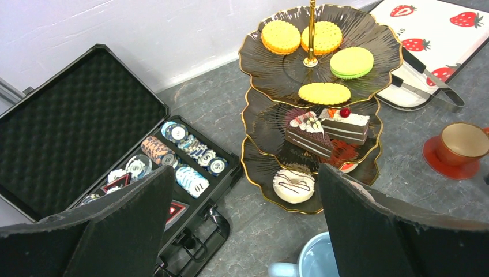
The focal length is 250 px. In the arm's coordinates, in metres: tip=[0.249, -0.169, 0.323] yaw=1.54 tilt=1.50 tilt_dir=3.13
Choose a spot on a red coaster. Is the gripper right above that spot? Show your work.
Red coaster: at (461, 172)
Spot straight below the gripper: (288, 260)
Error right in the picture ≈ 0.299 m
Error up in the picture ≈ 0.118 m
Picture right, in the arm's axes = (cos(yaw), sin(yaw)) = (cos(1.54), sin(1.54)) = (0.031, 1.000)
Picture up, in the arm's axes = (-sin(yaw), cos(yaw)) = (-1.000, 0.031)
Move = error right * picture right + error up * picture up = 0.299 * (0.031, 1.000) + 0.118 * (-1.000, 0.031) = (-0.109, 0.303) m
Target = tip + move = (0.249, -0.169) + (-0.109, 0.303) = (0.140, 0.134) m
Distance to move = sqrt((-0.109)^2 + 0.303^2) = 0.322 m
Lined up (within 0.02 m)? 0.322 >= 0.02, so no
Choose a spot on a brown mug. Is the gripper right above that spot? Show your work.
Brown mug: at (462, 147)
Spot straight below the gripper: (288, 260)
Error right in the picture ≈ 0.284 m
Error up in the picture ≈ 0.134 m
Picture right, in the arm's axes = (cos(yaw), sin(yaw)) = (cos(1.54), sin(1.54)) = (0.031, 1.000)
Picture up, in the arm's axes = (-sin(yaw), cos(yaw)) = (-1.000, 0.031)
Move = error right * picture right + error up * picture up = 0.284 * (0.031, 1.000) + 0.134 * (-1.000, 0.031) = (-0.125, 0.288) m
Target = tip + move = (0.249, -0.169) + (-0.125, 0.288) = (0.124, 0.119) m
Distance to move = sqrt((-0.125)^2 + 0.288^2) = 0.314 m
Lined up (within 0.02 m)? 0.314 >= 0.02, so no
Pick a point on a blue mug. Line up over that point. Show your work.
Blue mug: at (316, 262)
Spot straight below the gripper: (288, 260)
Error right in the picture ≈ 0.043 m
Error up in the picture ≈ -0.009 m
Picture right, in the arm's axes = (cos(yaw), sin(yaw)) = (cos(1.54), sin(1.54)) = (0.031, 1.000)
Picture up, in the arm's axes = (-sin(yaw), cos(yaw)) = (-1.000, 0.031)
Move = error right * picture right + error up * picture up = 0.043 * (0.031, 1.000) + (-0.009) * (-1.000, 0.031) = (0.010, 0.043) m
Target = tip + move = (0.249, -0.169) + (0.010, 0.043) = (0.259, -0.126) m
Distance to move = sqrt(0.010^2 + 0.043^2) = 0.044 m
Lined up before the move (within 0.02 m)? 0.044 >= 0.02, so no
